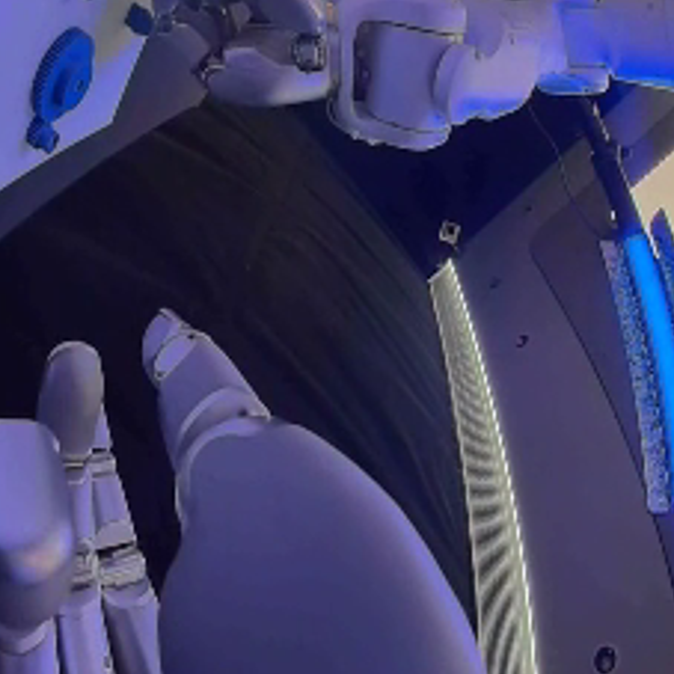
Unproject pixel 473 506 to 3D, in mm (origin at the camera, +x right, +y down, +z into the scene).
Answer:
(608, 533, 1657)

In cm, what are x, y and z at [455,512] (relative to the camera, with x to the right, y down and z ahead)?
(51.9, 54.4, 161.8)

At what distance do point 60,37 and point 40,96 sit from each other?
37 millimetres

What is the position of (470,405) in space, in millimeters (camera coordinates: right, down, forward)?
(689, 246, 2063)

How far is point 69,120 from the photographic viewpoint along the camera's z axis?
0.958 ft

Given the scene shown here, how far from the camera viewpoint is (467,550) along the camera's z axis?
5.102ft

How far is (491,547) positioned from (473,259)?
1782 millimetres

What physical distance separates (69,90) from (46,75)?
0.026m

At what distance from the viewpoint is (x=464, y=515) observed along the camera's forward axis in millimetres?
1680

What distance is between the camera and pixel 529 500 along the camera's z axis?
1510mm

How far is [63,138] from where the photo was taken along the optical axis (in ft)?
0.982

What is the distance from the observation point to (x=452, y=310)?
105.83 inches

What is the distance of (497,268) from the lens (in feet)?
8.649

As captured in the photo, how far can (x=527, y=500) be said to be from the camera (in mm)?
1521

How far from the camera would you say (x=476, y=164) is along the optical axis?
2.858 m
